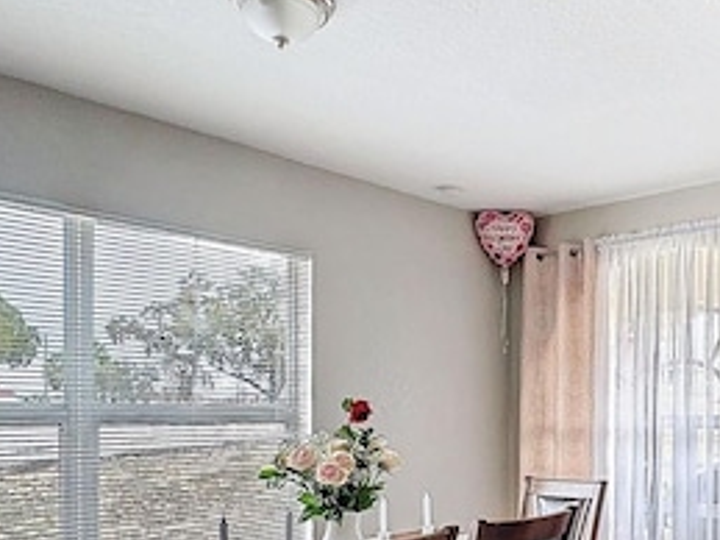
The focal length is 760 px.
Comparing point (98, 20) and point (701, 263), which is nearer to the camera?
point (98, 20)

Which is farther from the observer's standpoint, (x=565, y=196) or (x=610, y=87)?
(x=565, y=196)

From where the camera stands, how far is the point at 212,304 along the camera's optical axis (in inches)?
143

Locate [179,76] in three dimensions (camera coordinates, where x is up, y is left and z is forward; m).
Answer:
(0.64, 0.57, 3.11)

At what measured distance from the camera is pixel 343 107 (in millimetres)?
3227

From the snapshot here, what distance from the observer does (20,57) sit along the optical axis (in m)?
3.08

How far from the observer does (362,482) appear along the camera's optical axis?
223cm

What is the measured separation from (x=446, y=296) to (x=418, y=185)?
0.64 meters

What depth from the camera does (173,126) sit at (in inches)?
143

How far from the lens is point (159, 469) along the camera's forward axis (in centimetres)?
333

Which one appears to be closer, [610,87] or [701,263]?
[610,87]

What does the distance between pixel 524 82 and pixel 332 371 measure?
1729 mm

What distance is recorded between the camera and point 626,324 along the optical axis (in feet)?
13.0

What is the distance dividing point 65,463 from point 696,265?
2944 millimetres

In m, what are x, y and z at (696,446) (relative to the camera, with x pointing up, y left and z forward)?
(-0.88, -1.70, 3.51)

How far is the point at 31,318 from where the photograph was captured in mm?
3188

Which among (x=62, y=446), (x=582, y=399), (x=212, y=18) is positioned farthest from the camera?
(x=582, y=399)

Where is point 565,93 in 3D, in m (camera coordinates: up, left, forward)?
(0.65, -0.78, 2.88)

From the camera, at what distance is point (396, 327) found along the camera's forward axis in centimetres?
414

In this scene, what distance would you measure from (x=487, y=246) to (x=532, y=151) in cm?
109

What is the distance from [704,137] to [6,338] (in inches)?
111

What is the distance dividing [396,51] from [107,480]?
1.95m

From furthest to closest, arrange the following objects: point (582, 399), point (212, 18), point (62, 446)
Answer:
point (582, 399) > point (62, 446) > point (212, 18)
